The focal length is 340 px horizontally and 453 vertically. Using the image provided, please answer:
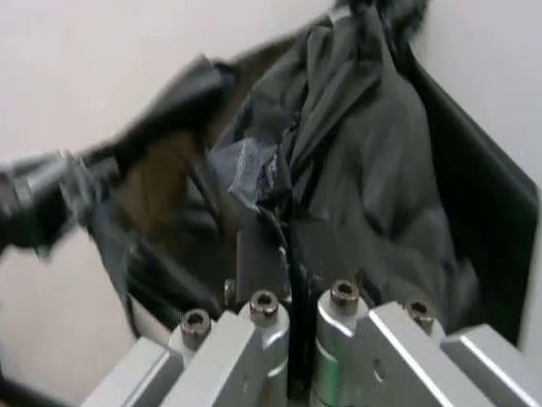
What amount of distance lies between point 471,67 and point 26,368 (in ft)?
2.917

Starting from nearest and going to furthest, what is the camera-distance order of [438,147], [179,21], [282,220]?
[282,220], [438,147], [179,21]

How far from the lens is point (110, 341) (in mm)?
583

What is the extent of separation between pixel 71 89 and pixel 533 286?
2.090 ft

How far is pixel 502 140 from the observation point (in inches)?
13.83

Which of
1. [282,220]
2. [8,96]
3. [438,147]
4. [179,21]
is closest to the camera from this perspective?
[282,220]

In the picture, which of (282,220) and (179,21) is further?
(179,21)

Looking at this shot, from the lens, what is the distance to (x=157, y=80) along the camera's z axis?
0.461m

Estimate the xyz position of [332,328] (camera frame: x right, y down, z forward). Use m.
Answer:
(0.016, 0.025, 0.090)

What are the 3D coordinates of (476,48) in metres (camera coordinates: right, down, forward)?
(0.199, -0.113, 0.345)

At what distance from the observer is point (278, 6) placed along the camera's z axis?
0.395 m

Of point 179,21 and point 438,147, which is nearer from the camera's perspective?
point 438,147

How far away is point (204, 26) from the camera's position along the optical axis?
0.426 meters

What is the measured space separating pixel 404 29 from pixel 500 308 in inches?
8.72

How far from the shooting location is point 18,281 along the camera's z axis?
2.112 ft

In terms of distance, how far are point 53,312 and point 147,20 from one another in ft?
1.529

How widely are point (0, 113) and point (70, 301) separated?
28.9 centimetres

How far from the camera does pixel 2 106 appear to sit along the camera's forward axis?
0.570m

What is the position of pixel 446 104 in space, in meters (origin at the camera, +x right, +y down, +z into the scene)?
(0.166, -0.071, 0.334)

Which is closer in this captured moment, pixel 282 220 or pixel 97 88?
pixel 282 220

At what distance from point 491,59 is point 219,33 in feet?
0.965

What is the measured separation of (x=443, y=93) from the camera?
339 mm

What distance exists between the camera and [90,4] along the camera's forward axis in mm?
474
